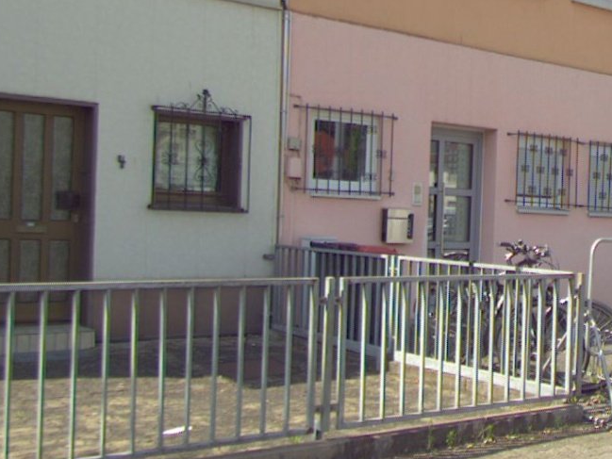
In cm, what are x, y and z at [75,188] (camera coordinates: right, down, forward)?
(-204, -37, 903)

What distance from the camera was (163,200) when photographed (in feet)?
30.7

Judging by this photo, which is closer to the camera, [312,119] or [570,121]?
[312,119]

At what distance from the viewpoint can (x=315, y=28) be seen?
994cm

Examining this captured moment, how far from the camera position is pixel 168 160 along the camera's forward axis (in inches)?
375

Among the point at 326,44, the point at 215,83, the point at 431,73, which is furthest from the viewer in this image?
the point at 431,73

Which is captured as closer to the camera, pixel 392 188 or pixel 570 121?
pixel 392 188

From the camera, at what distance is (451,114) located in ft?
35.7

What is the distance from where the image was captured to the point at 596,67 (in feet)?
39.8

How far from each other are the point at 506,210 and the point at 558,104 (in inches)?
63.1

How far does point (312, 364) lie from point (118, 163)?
2.59 m

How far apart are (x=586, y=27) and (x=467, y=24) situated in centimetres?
205

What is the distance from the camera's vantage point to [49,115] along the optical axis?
29.3 ft

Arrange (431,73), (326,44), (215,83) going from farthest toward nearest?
(431,73)
(326,44)
(215,83)

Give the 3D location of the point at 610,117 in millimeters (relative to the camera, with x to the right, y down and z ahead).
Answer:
(4132, -1486, 12285)

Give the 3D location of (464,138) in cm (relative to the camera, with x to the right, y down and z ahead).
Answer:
(193, -108, 1134)

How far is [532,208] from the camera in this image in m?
11.5

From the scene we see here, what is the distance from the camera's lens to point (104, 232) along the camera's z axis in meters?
8.89

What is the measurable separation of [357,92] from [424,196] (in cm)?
141

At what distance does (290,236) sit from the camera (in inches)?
389

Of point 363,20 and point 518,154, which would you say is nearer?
point 363,20

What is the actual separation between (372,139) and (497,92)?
6.35ft

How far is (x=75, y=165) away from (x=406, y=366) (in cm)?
358
